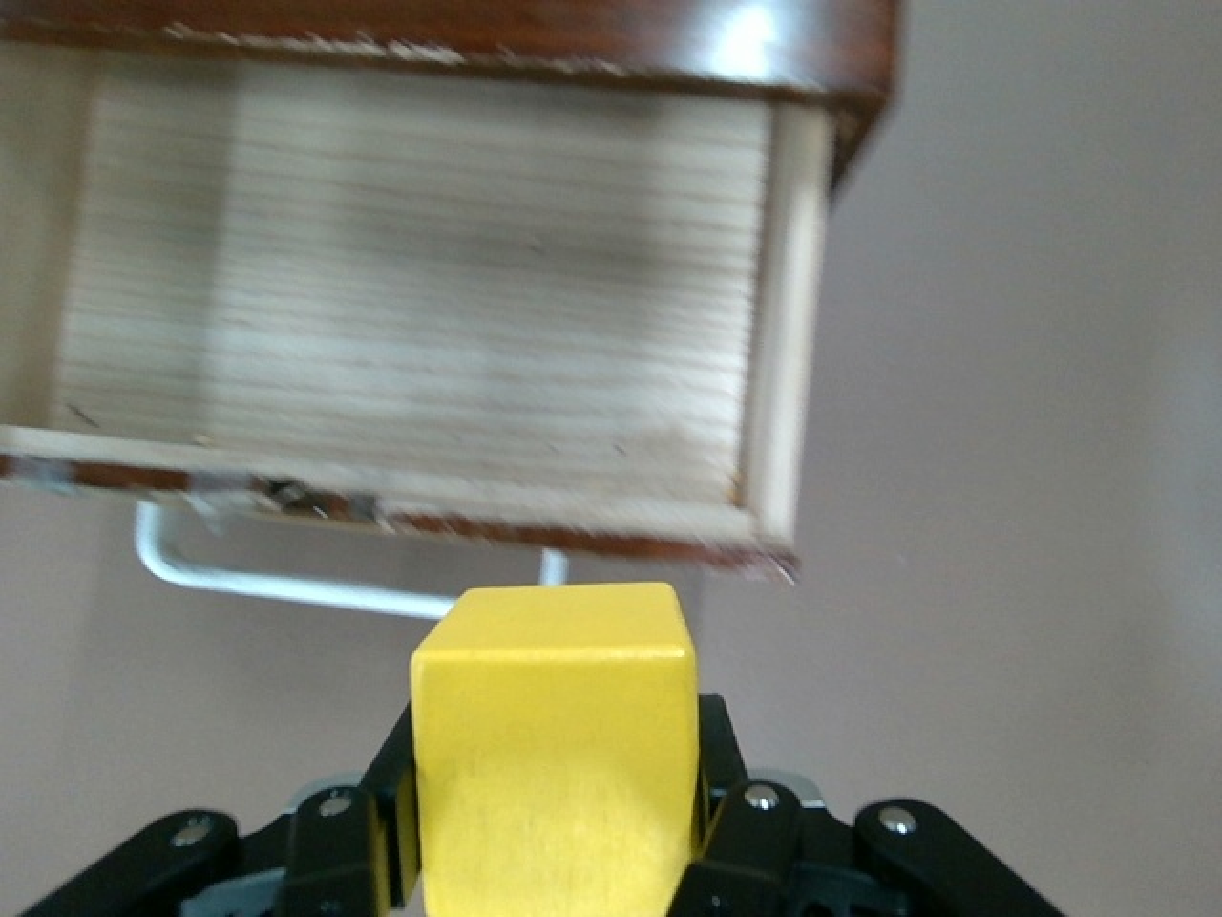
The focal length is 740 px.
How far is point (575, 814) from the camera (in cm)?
13.1
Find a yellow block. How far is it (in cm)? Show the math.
Location: (554, 692)
Opposite edges: (415, 750), (697, 750)
Apparent span = 697 - 415 = 282 px
Real span ≈ 5.0 cm
Distance = focal length · real span / apparent span = 740 · 5.0 / 282 = 13.1 cm
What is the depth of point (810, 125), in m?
0.263
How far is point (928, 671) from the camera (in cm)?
41.2
